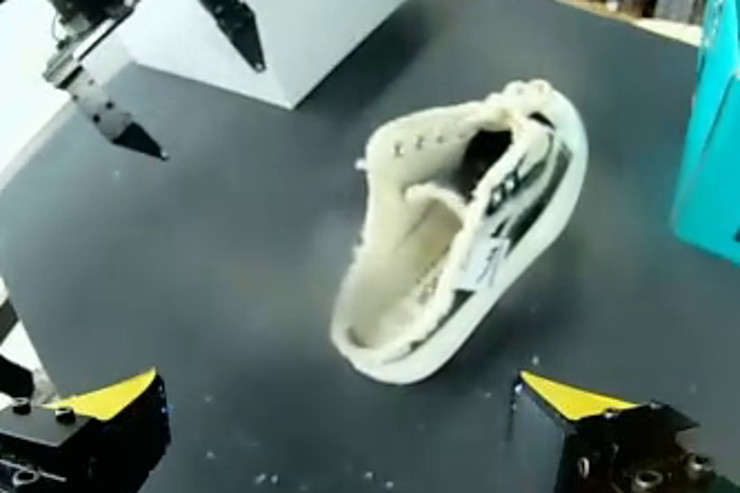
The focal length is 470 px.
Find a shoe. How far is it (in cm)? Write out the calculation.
Location: (425, 240)
Endpoints: (368, 151), (514, 280)
Size in pixels = sqrt((514 - 368)^2 + (280 - 151)^2) = 195 px
Real size: about 12.5 cm
Distance = focal length * real size / size in pixels = 470 * 12.5 / 195 = 30.1 cm
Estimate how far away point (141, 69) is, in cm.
67.7
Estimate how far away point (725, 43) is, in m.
0.198
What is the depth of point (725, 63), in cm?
19.1
